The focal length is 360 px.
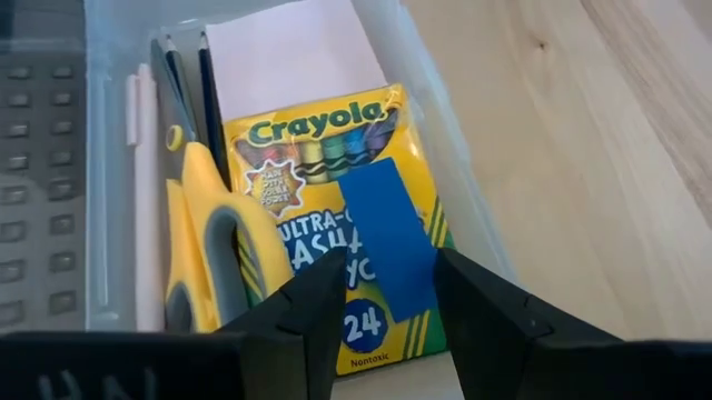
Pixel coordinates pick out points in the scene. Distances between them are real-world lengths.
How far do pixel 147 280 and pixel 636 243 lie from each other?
181 millimetres

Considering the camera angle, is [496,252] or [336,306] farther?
[496,252]

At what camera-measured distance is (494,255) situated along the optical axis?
0.141 metres

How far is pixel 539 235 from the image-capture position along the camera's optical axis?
0.473 ft

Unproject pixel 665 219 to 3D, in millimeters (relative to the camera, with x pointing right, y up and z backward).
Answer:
(123, -6, -143)

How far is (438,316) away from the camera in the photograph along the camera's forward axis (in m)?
0.096

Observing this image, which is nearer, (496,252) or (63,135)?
(496,252)

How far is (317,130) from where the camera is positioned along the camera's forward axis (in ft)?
0.389

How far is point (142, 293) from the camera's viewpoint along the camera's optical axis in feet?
0.385

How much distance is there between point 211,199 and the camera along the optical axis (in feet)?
0.336

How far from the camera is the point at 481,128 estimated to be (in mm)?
163

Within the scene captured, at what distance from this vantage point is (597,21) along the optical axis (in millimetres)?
180

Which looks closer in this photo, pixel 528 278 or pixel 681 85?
pixel 528 278

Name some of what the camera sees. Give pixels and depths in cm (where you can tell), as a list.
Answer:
- blue eraser [387, 240]: 10.2 cm
- pale stick [141, 200]
- green-and-yellow crayon box [300, 145]: 11.6 cm

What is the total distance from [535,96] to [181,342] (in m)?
0.178

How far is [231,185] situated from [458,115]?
0.108 meters

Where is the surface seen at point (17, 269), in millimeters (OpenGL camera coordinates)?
(-140, -27, -146)

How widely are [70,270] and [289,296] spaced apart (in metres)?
0.125
